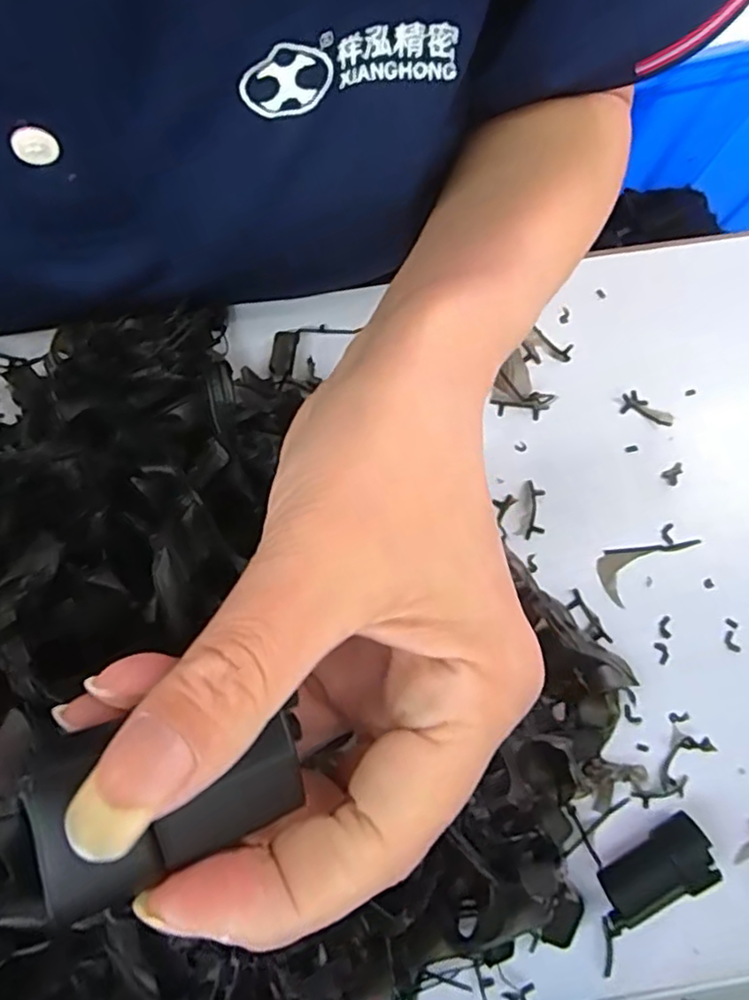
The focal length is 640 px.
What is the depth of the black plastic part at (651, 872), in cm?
23.9
